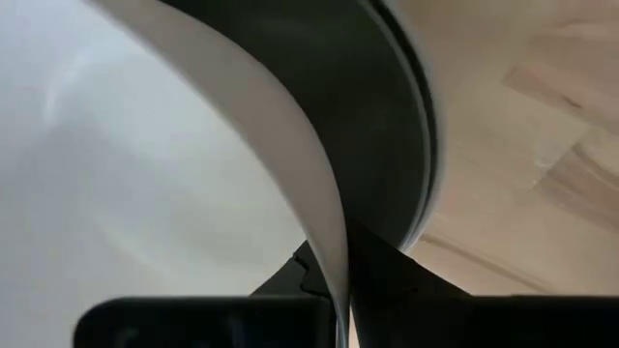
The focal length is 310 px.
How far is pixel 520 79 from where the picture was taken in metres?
0.147

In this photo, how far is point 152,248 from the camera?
0.477ft

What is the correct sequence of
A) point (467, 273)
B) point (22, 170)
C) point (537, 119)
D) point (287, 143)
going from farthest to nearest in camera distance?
point (467, 273), point (537, 119), point (22, 170), point (287, 143)

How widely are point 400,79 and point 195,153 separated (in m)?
0.103

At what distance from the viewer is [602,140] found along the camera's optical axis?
0.149 meters

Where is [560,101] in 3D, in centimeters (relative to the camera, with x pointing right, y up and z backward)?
(11.7, 3.6, -14.6)

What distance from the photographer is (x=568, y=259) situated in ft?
0.604

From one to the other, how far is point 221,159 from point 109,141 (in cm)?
4.9

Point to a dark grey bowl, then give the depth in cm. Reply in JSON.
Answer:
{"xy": [388, 126], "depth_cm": 16.5}

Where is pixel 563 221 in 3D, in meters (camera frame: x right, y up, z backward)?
(0.141, -0.025, -0.174)

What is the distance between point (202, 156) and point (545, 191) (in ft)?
0.580

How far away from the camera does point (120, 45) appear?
0.105 m

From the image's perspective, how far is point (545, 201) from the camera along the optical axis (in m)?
0.172

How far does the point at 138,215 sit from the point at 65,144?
0.040 meters

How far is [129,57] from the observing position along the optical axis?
10.7 centimetres

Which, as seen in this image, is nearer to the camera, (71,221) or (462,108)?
(71,221)

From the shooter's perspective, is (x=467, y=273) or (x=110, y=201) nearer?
(x=110, y=201)

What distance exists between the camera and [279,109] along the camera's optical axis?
0.256ft
